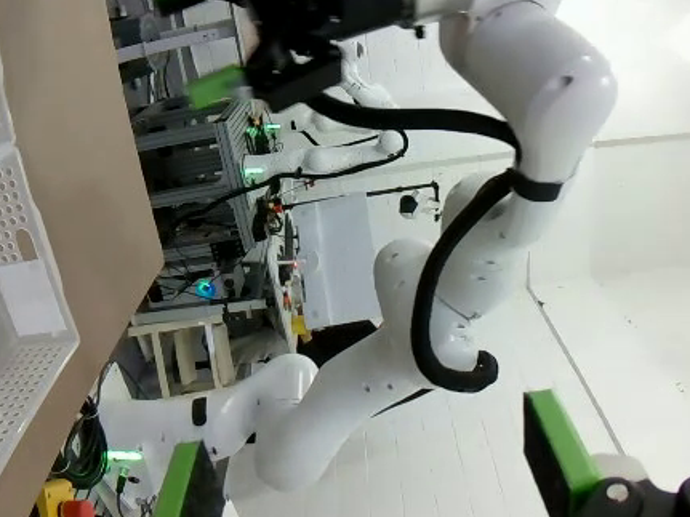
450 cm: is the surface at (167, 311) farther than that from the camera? No
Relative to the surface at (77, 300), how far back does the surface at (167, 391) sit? 209 cm.
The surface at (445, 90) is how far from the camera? It's roughly 401 cm from the lens.
